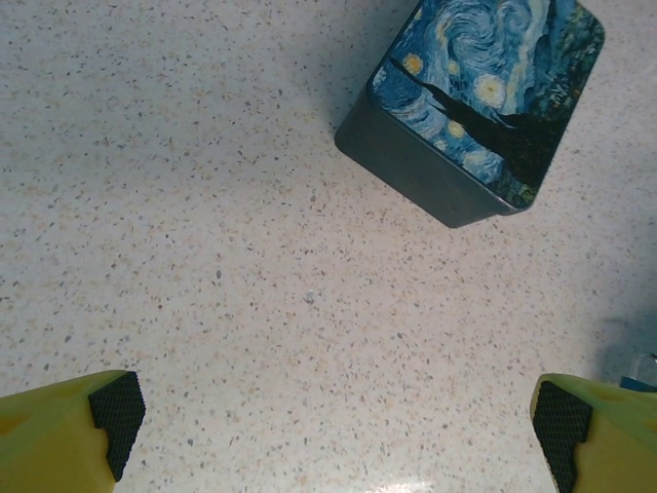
Input: Which one is farther, camera-wise: the surface at (488,76) or the surface at (353,179)? Format: JSON
Output: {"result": "surface at (353,179)"}
Input: What's the z-distance of the surface at (81,294) from the camera? Use centimeters. Format: JSON
Output: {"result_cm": 24.3}
Input: how far is it the surface at (18,213) to the surface at (21,99)
Use centimeters. Format: JSON
Output: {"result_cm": 7.4}
